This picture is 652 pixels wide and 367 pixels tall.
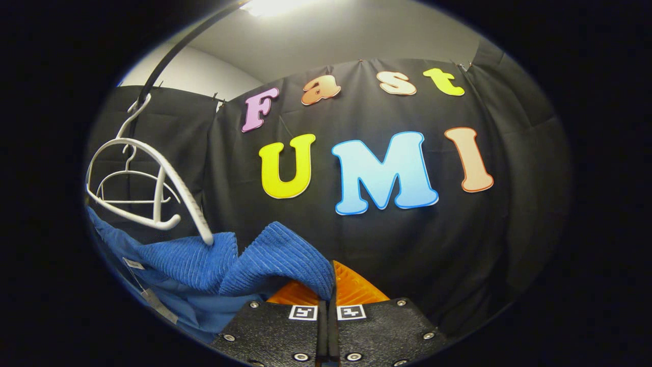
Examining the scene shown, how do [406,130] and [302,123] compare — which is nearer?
[406,130]

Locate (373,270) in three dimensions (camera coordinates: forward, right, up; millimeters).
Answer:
(481, 156, -325)

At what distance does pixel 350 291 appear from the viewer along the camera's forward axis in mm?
88

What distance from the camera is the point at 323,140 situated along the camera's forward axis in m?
0.676

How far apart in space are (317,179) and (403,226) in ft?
1.235

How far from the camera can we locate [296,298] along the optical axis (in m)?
0.081

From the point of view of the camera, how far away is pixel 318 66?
1.780 metres

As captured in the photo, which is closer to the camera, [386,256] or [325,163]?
[386,256]

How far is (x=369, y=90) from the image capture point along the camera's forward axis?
0.638m

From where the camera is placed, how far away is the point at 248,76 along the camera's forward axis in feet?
5.409

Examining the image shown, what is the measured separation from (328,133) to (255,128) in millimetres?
490

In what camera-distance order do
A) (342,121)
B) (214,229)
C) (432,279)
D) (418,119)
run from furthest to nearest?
(214,229) > (342,121) > (418,119) > (432,279)

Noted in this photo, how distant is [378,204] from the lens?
1.728 ft

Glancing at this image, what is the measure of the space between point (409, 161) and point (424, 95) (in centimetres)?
42.6

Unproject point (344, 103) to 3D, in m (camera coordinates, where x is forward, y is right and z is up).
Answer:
(0.671, 0.076, 0.450)

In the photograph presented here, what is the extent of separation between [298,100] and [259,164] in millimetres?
459

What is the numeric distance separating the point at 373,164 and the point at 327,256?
408mm

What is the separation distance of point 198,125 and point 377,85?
48.77 inches

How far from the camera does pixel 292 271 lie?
0.088 m

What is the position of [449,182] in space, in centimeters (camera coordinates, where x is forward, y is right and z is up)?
(46.9, 43.5, 2.2)

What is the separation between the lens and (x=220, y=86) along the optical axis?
1186mm

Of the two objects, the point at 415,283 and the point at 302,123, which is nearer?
the point at 415,283

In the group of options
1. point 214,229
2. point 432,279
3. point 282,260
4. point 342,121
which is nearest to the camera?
point 282,260
